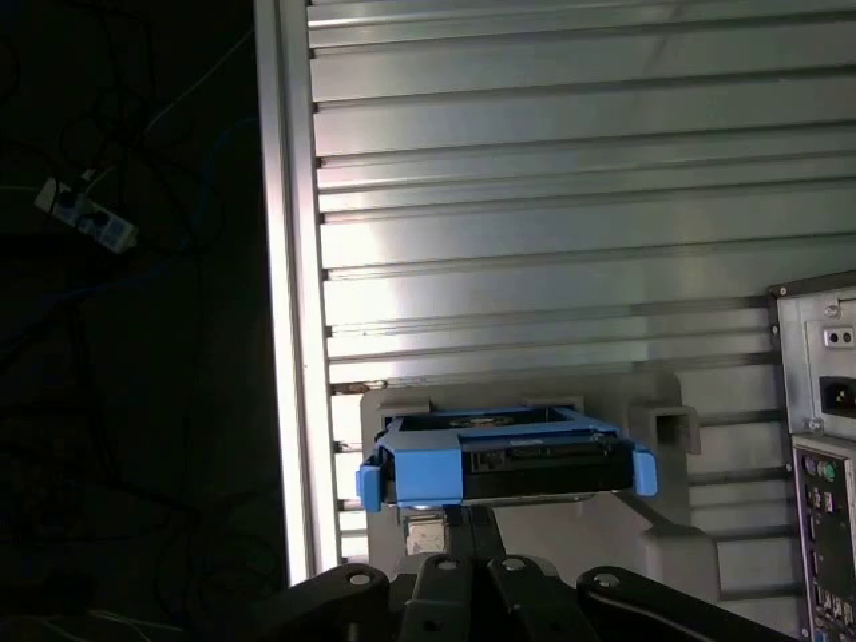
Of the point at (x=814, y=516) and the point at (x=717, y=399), the point at (x=717, y=399) is lower.
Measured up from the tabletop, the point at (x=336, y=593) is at 26.4 cm.
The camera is 36.6 cm above the tabletop.
